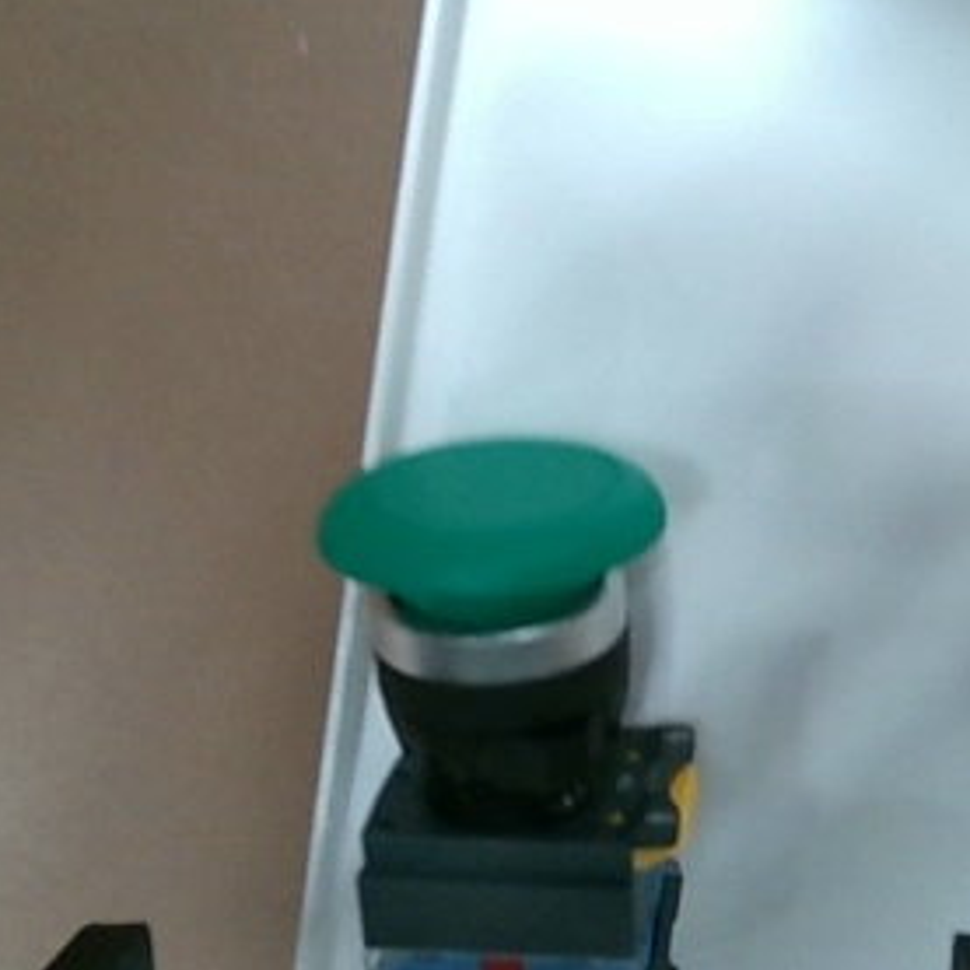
Question: To grasp the green-capped button, what opening width is needed, in cm? No need to be exact. Number only.
Answer: 5

Question: What's the distance from my viewpoint to the green-capped button, in cm? No need to be exact. Number only.
Answer: 19

